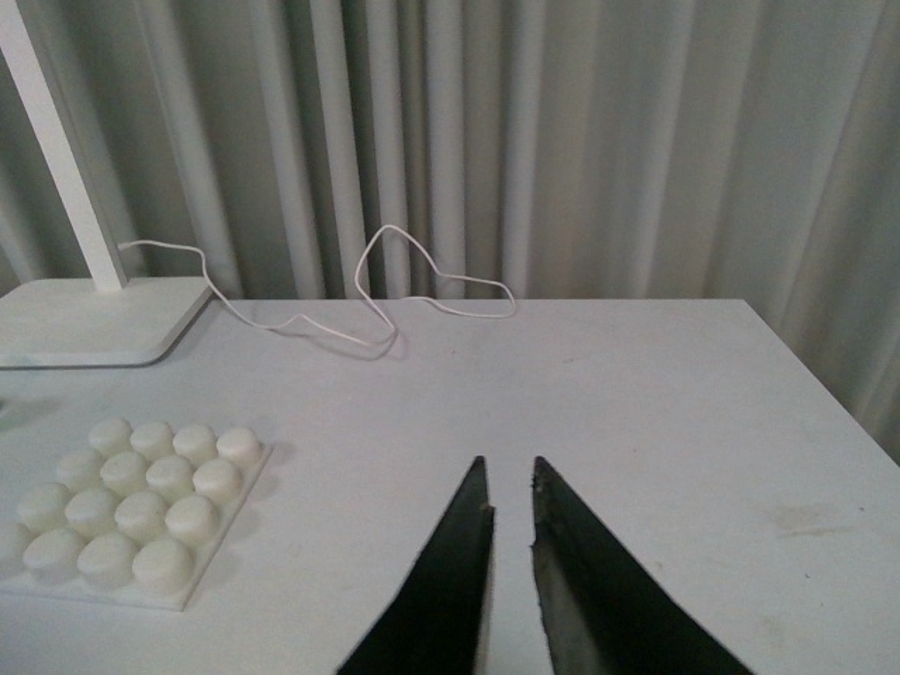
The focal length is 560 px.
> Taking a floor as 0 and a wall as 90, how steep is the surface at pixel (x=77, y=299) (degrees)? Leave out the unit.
1
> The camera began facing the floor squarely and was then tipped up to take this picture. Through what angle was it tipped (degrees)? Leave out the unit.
60
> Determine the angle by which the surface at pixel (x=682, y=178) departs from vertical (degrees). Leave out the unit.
1
